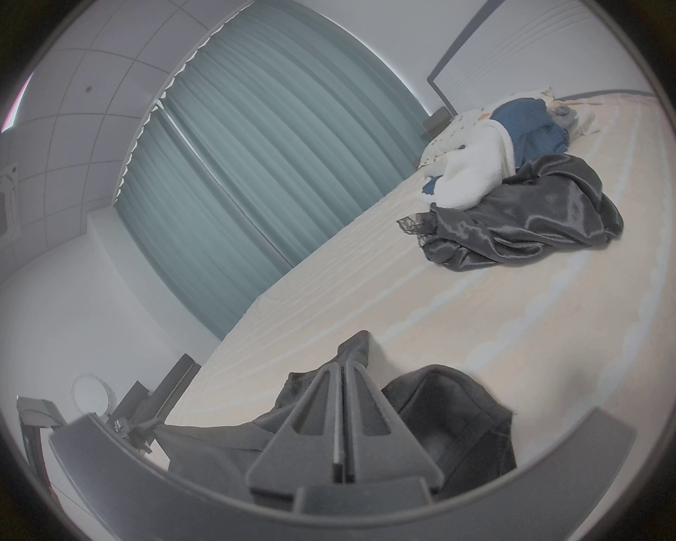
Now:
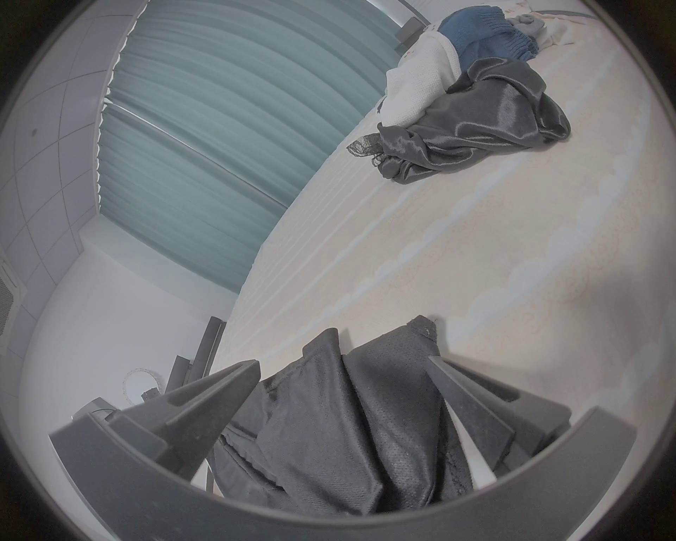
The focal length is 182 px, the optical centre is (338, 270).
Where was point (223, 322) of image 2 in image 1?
[195, 363]
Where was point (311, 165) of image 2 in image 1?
[325, 230]
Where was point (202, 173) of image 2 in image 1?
[220, 210]
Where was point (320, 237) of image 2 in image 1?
[341, 312]
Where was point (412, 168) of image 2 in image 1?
[470, 256]
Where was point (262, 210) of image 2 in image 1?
[267, 262]
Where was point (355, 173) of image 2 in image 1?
[384, 248]
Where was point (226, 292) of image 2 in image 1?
[208, 334]
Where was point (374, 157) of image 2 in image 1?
[420, 237]
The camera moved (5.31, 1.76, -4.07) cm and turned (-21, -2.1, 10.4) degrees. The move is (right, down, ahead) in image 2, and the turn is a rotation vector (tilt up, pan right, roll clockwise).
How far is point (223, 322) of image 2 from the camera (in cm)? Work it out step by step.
Match in image 1: (195, 363)
Lens distortion: too large to triangulate
Estimated depth ≈ 214.6 cm
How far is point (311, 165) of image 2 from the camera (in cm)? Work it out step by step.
Match in image 1: (325, 230)
Lens distortion: too large to triangulate
Estimated depth ≈ 130.1 cm
